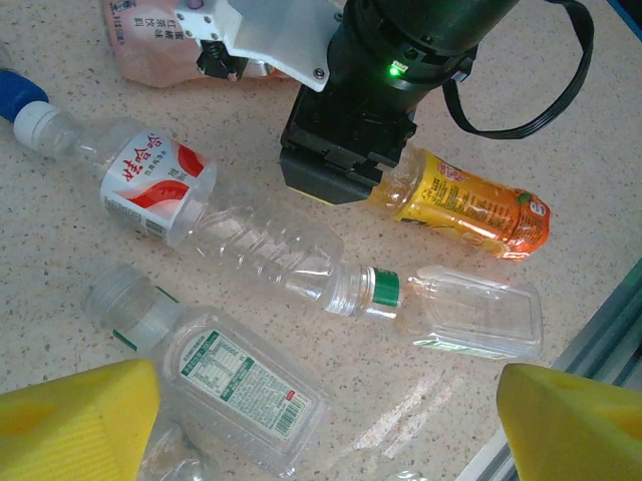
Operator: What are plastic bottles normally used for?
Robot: They are used to hold and carry liquids such as drinks.
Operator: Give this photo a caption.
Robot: Several plastic bottles lie on a speckled surface beneath robotic equipment.
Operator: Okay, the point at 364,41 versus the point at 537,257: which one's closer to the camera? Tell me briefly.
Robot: The point at 364,41, I think.
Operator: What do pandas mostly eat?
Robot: Bamboo
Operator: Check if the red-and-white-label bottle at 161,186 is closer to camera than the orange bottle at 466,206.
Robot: yes
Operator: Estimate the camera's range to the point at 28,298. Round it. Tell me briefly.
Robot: That's 0.26m.
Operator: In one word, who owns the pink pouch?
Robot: Unknown
